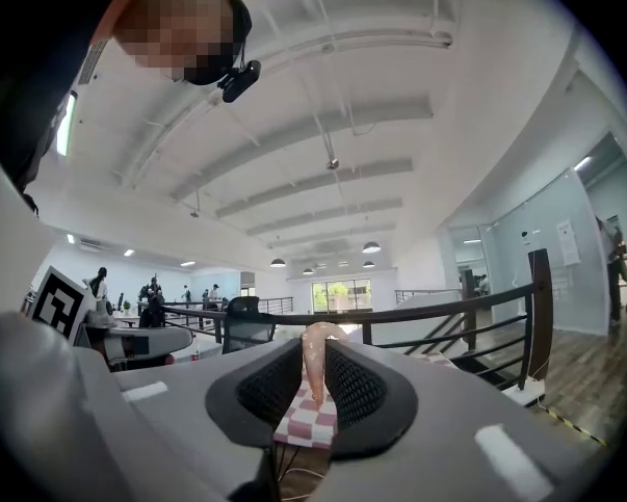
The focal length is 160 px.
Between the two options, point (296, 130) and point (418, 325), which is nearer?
point (418, 325)

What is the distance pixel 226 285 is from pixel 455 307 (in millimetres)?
6255

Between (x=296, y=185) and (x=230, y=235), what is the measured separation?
2984mm

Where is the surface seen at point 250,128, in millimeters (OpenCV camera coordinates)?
(-989, -1944, 2061)

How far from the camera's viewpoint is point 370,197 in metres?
4.311

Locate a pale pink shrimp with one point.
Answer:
(315,367)

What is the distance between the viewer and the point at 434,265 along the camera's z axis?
10.535 ft

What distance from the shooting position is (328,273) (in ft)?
21.637

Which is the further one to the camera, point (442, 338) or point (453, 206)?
point (453, 206)

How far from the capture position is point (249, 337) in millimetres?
972

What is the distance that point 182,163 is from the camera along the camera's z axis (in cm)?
234.0

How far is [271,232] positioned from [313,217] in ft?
5.651

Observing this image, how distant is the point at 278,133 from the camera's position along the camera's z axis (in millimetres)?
2247

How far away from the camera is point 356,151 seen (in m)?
2.755

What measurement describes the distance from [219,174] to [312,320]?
10.377 feet

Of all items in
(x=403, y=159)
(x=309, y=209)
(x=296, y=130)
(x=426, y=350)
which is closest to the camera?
(x=426, y=350)

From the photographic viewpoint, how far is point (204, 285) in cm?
534.8

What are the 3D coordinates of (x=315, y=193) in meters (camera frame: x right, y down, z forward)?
(0.054, -1.505, 4.036)
